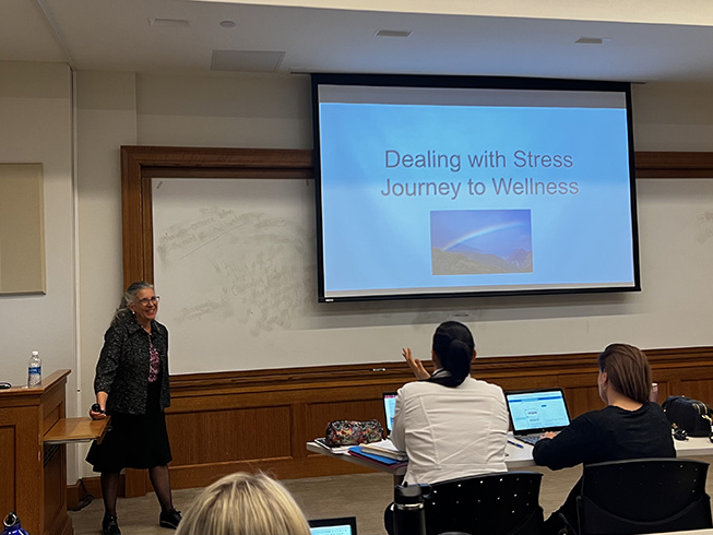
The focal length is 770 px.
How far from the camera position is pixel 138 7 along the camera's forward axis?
14.4 ft

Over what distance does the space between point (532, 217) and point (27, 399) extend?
4.01 metres

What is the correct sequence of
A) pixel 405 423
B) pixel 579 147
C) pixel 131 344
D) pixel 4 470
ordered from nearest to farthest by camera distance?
pixel 405 423 < pixel 4 470 < pixel 131 344 < pixel 579 147

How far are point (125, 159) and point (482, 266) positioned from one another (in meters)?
2.83

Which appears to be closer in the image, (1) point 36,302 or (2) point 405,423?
(2) point 405,423

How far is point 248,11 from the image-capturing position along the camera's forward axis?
177 inches

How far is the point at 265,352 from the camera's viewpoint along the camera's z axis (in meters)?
5.80

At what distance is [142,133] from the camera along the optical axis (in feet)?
18.6

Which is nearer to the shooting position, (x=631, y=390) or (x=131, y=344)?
(x=631, y=390)

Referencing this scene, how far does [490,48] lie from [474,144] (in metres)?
0.95

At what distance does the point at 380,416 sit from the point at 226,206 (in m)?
1.98

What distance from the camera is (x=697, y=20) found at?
195 inches

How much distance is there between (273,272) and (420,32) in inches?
81.6

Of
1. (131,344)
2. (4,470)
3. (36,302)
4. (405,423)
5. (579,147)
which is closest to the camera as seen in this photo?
(405,423)

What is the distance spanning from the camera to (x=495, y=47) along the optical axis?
5287 mm

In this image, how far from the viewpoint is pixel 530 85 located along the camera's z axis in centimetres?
616

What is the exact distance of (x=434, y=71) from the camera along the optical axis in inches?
230

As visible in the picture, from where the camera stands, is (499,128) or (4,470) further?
(499,128)

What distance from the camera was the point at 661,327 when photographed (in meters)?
6.51

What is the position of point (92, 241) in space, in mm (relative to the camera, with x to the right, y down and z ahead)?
(-1910, -185, 5543)

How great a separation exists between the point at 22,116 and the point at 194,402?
235 centimetres

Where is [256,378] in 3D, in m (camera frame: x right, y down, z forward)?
(-0.75, 0.83, 5.72)

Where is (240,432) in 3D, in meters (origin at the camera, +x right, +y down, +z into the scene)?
(-0.86, 1.23, 5.69)
